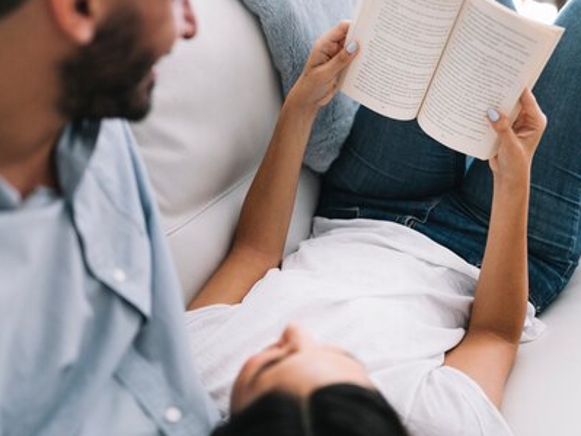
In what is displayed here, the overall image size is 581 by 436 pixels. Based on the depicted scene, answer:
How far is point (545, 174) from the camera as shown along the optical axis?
1.35 metres

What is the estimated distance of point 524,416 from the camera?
43.6 inches

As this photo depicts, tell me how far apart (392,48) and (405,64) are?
0.03m

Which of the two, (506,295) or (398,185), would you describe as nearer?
(506,295)

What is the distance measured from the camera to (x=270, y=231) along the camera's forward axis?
1266mm

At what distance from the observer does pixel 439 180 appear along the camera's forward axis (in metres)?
1.44

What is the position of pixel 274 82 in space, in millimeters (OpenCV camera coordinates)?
(-27, -227, 1340)

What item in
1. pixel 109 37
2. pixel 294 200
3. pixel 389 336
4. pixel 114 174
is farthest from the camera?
pixel 294 200

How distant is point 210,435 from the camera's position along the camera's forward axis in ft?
2.82

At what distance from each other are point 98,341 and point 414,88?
25.1 inches

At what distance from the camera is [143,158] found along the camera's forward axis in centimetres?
111

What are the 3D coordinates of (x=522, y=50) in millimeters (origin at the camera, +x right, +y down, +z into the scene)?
(313, -227, 1084)

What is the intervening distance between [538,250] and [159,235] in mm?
714

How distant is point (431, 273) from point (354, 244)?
14cm

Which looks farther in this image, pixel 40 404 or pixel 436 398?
pixel 436 398

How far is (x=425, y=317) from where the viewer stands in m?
1.19

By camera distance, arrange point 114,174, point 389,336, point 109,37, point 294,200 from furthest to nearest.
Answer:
point 294,200
point 389,336
point 114,174
point 109,37

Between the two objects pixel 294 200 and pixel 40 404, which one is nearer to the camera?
pixel 40 404

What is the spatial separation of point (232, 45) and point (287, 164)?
0.20 meters

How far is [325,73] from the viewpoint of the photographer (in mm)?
1214

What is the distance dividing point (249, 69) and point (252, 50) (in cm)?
3

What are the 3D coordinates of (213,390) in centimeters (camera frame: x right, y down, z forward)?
(-10, 22, 100)

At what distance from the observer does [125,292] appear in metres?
0.82
